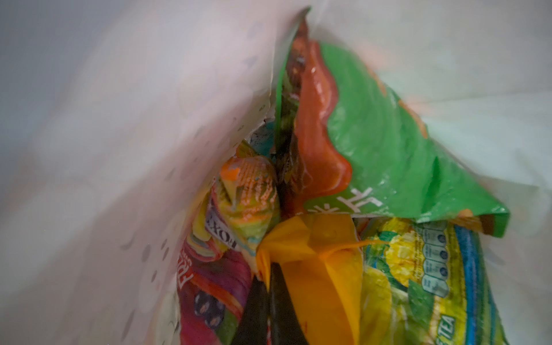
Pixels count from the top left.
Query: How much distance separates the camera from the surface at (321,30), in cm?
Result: 7.1 cm
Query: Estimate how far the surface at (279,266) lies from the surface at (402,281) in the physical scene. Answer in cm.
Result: 10.5 cm
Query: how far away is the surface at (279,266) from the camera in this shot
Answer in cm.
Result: 8.8 cm
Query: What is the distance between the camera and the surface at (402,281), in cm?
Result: 13.4 cm
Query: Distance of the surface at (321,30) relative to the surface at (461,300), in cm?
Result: 17.0 cm
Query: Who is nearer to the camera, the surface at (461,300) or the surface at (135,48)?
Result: the surface at (135,48)
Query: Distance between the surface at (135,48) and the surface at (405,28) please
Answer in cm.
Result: 7.9 cm
